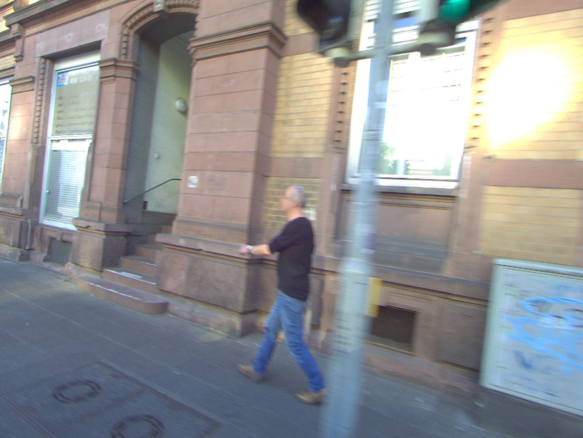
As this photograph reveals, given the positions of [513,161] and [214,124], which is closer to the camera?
[513,161]

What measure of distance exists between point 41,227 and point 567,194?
26.8 ft

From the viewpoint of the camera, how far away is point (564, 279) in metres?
2.64

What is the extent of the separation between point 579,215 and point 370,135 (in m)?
2.31

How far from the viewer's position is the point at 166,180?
6704mm

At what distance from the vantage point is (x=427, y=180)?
3837 millimetres

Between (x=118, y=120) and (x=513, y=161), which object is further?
(x=118, y=120)

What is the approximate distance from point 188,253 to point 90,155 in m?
2.77

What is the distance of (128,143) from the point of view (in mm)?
5836

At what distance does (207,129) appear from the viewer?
4.66m

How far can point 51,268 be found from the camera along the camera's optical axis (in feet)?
21.4

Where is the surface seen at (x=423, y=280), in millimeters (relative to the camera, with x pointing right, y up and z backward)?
(1240, -556, -3411)

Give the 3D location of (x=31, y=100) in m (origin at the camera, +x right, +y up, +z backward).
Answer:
(-5.16, 2.26, -7.03)

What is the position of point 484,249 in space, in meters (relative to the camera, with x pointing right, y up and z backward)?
(1.73, -0.26, -3.28)

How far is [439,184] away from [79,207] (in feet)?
20.1

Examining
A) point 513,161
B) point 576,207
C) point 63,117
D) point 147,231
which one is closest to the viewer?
point 576,207

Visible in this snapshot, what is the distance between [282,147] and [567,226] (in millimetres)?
2884

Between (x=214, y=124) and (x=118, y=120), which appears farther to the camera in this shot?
(x=118, y=120)

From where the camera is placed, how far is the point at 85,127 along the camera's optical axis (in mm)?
6519

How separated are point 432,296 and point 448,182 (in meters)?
1.12

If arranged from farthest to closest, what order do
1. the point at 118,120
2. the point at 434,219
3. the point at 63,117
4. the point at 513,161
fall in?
the point at 63,117 > the point at 118,120 > the point at 434,219 > the point at 513,161

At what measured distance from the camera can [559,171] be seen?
3.05m

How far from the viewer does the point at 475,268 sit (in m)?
3.30
